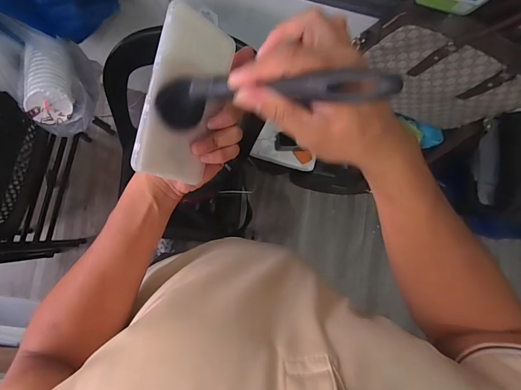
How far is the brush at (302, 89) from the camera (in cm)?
26.0
